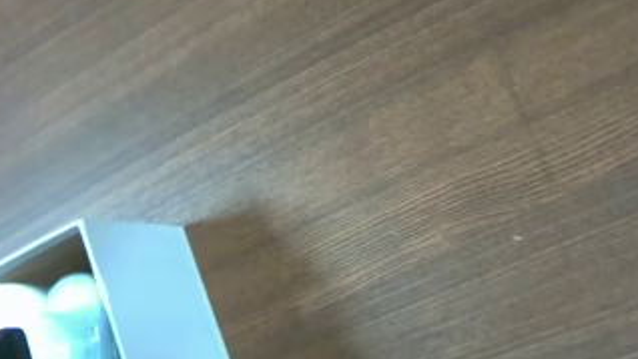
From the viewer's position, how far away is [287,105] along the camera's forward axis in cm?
45.2

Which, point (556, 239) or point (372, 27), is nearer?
point (556, 239)

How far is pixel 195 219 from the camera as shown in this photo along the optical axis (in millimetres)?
468

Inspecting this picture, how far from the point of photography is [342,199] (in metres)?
0.429

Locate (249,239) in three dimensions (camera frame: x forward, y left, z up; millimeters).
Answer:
(451, 46, -40)

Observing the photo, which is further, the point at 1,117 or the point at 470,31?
the point at 1,117

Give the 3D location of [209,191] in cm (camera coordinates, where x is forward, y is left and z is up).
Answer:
(46.6, 7.6, -0.7)

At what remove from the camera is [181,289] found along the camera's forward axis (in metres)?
0.430

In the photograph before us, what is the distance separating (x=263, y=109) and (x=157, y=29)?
11.6cm

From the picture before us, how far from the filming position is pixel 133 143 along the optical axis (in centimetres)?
49.5

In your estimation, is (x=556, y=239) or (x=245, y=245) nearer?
(x=556, y=239)

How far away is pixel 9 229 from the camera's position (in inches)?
20.81

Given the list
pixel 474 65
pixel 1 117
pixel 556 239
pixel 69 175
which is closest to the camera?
pixel 556 239

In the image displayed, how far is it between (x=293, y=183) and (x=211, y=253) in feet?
0.251

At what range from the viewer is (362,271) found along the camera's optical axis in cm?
41.9

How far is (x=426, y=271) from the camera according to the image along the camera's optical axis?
0.403m

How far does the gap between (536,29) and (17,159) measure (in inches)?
16.11

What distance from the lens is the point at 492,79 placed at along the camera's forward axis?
1.316 ft

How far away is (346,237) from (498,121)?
0.122 m

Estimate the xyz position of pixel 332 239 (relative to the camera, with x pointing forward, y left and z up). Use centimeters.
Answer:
(42.9, -0.9, -3.8)

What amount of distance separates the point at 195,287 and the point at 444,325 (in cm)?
16.6

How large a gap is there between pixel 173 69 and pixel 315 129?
127 mm

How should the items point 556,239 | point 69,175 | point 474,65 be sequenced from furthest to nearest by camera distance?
point 69,175, point 474,65, point 556,239
